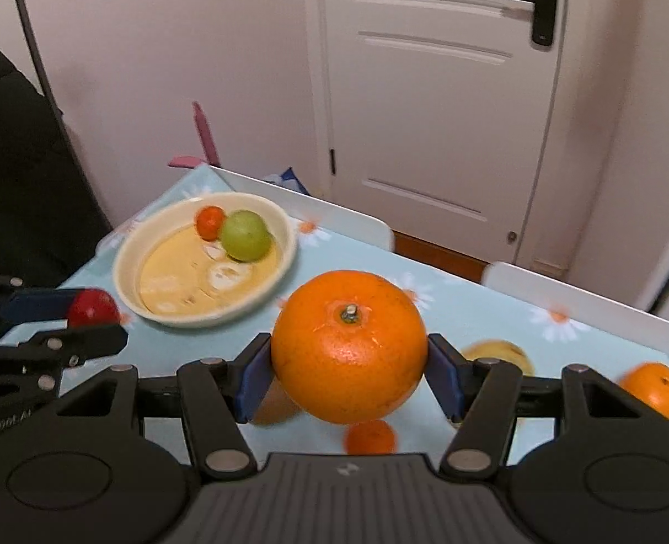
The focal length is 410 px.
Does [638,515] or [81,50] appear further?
[81,50]

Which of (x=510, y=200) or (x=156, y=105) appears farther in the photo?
(x=510, y=200)

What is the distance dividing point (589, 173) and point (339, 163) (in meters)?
0.92

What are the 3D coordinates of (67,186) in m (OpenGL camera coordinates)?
(-0.484, 0.145, -0.620)

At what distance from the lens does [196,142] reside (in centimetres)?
104.7

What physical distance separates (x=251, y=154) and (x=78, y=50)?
0.68 meters

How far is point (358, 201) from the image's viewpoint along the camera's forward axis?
163.1cm

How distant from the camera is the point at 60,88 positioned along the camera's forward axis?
0.65m

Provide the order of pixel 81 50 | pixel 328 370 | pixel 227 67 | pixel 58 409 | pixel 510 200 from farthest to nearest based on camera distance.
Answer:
pixel 510 200
pixel 227 67
pixel 81 50
pixel 328 370
pixel 58 409

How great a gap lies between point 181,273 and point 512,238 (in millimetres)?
1205

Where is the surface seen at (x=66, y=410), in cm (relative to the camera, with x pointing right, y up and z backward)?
(-5.5, -2.9, -6.8)

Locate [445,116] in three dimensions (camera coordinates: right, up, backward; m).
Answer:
(0.346, 0.481, -1.182)

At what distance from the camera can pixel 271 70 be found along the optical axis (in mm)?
1177

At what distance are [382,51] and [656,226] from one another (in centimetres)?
104.0

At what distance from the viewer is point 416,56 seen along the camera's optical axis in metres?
1.11

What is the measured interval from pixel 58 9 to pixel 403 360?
0.91 m

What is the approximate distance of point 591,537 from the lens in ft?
0.12

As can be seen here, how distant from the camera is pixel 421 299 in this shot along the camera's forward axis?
0.39 metres

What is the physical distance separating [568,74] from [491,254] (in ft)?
2.35

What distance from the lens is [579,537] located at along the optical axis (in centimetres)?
3.8

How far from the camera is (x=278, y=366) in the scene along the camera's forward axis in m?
0.12

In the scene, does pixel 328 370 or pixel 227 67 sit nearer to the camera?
pixel 328 370

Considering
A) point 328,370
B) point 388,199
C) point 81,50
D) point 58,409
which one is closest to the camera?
point 58,409
